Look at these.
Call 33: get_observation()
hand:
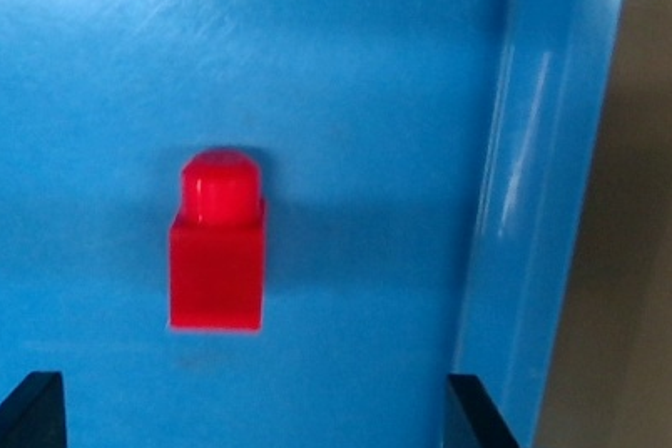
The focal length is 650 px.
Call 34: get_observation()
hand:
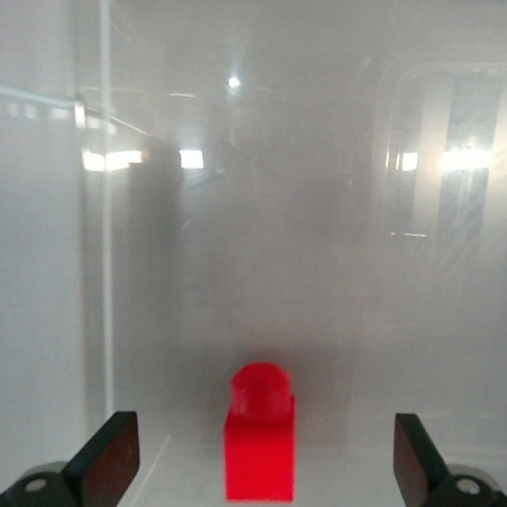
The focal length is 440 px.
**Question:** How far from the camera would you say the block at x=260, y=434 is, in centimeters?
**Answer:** 18.6 cm

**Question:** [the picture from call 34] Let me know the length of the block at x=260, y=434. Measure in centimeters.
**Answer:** 6.1 cm

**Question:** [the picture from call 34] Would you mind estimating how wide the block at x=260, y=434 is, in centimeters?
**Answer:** 3.0 cm

